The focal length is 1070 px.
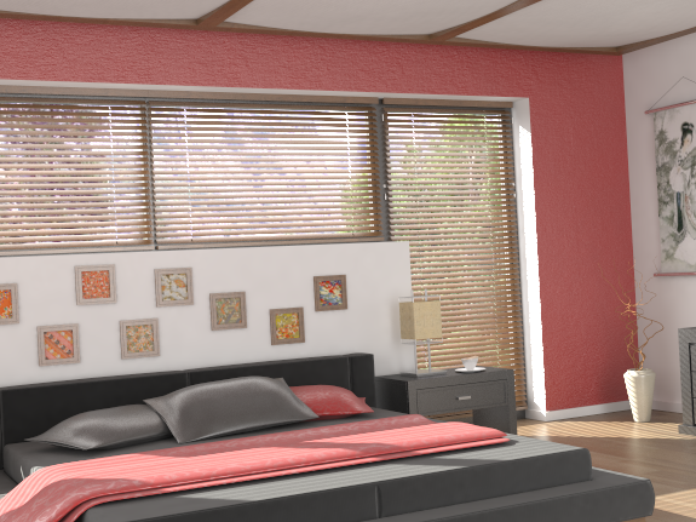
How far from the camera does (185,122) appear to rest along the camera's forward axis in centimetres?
618

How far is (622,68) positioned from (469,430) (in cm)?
378

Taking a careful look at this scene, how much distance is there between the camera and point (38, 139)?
18.9ft

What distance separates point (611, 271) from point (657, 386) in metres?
0.83

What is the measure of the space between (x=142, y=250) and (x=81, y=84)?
94cm

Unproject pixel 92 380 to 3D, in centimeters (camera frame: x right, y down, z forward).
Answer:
(-126, 59, 538)

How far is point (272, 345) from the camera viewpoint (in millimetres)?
5994

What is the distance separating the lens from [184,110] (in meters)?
6.10

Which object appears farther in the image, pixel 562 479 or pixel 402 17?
pixel 402 17

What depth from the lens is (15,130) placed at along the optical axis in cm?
577

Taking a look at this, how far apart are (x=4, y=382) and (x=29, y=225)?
0.86 meters

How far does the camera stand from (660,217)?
697cm

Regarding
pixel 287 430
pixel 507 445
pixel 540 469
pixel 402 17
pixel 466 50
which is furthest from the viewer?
pixel 466 50

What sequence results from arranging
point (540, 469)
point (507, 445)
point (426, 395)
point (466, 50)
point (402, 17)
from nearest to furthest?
point (540, 469), point (507, 445), point (402, 17), point (426, 395), point (466, 50)

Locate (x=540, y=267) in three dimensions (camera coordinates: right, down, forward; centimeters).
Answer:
(125, 4, 691)

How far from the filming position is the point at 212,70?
6000 mm

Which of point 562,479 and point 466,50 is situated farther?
point 466,50

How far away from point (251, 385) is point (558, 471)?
1740 mm

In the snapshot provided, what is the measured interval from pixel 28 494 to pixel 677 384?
440 centimetres

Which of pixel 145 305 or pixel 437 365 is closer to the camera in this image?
pixel 145 305

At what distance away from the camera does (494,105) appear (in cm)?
699

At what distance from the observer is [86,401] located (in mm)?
5364

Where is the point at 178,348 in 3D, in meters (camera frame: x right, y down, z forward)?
(-0.90, 0.46, 5.76)
